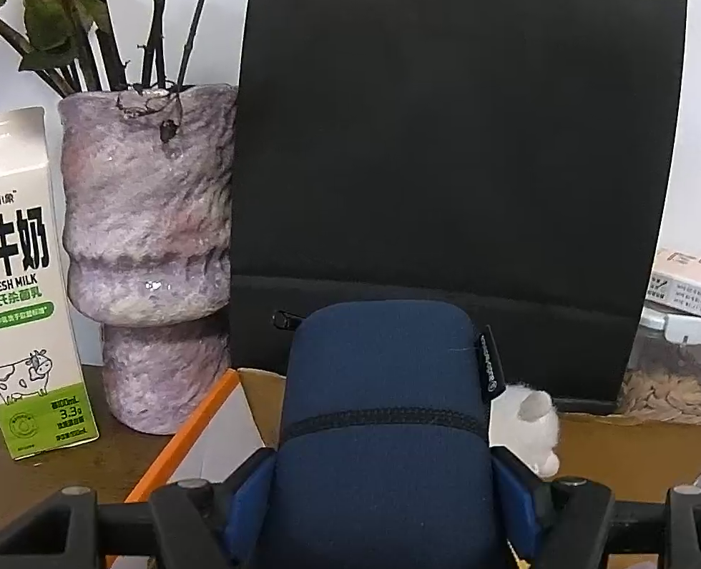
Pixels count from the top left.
The segment joining the glossy milk carton at (x=11, y=294) and the spot at pixel (x=375, y=135) has a length of 24.3 cm.
For the glossy milk carton at (x=11, y=294) versus the rounded zippered pouch at (x=387, y=422), the deeper object is the glossy milk carton.
When the open cardboard box at (x=637, y=444) and the fluffy white plush toy at (x=530, y=422) are compared by distance to the camera, the closer is the fluffy white plush toy.
A string stretched from the spot at pixel (x=165, y=397) to the rounded zippered pouch at (x=387, y=422) would measure 26.4 cm.
With the spot at pixel (x=543, y=510) set to zero depth, the spot at pixel (x=165, y=397) sits at 25.7 cm.
The estimated depth of the spot at pixel (x=375, y=135) from the camera is 28.7 cm.
